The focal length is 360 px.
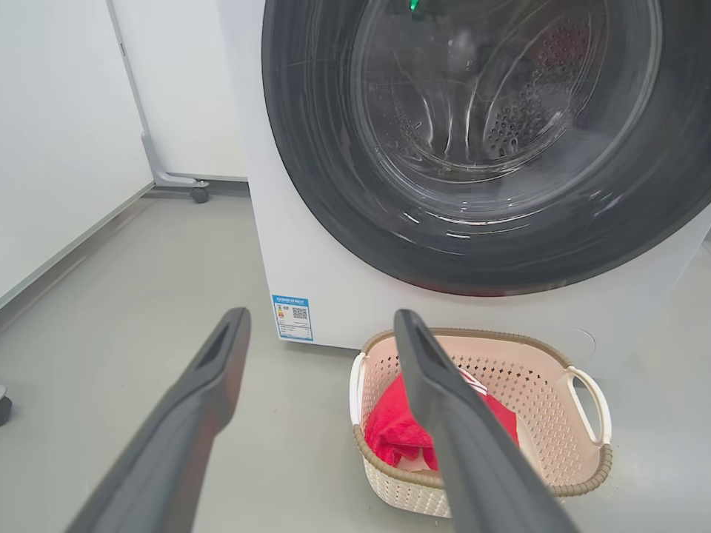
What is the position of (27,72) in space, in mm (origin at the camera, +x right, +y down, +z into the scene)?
(-708, -422, 698)

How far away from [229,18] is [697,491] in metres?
0.825

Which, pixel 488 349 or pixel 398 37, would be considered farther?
pixel 488 349

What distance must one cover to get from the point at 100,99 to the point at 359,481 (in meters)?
1.103

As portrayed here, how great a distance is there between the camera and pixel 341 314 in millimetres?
606

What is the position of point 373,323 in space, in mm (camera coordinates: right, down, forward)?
(30, 96, 604)

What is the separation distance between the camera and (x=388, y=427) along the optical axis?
448mm

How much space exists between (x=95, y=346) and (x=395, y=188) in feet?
2.236

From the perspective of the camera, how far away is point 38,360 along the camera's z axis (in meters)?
0.670

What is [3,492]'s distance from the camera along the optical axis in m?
0.467

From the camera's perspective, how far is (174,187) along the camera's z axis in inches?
51.30

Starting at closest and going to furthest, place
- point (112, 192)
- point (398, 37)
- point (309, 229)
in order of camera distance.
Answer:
point (398, 37)
point (309, 229)
point (112, 192)

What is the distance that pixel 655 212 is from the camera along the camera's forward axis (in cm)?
37.9

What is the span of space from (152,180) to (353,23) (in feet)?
3.498

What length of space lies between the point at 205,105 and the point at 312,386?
2.840 ft

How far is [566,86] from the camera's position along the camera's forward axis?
1.264ft

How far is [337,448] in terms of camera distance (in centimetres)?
53.2

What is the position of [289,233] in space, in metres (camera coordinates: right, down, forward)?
(-0.096, -0.047, 0.527)

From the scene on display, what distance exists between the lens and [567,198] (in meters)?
0.411

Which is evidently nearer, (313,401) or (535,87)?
(535,87)

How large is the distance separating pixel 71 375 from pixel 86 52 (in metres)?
0.795

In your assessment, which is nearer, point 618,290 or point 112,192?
point 618,290

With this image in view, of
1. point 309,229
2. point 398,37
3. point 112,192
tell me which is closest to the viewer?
point 398,37
